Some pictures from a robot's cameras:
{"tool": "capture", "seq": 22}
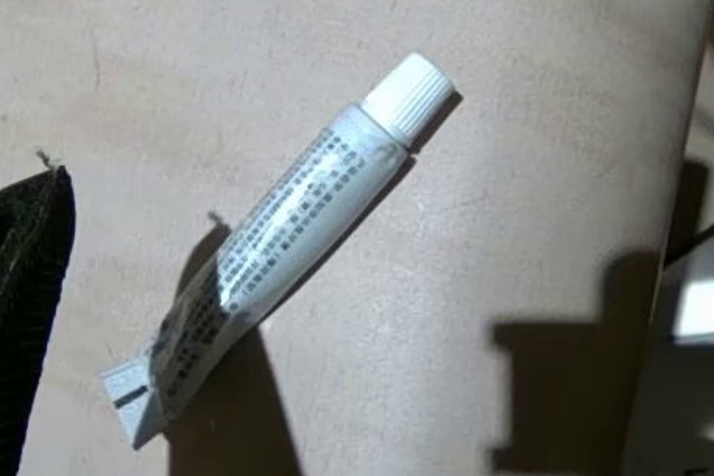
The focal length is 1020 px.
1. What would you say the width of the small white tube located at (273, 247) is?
1.3 centimetres
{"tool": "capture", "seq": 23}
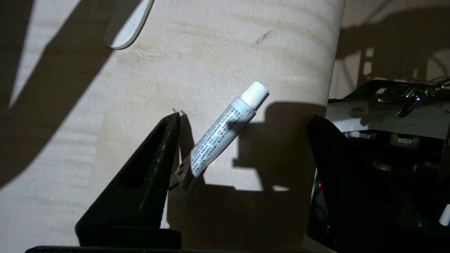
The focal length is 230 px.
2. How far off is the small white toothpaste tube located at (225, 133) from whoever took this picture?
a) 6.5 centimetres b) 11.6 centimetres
b)
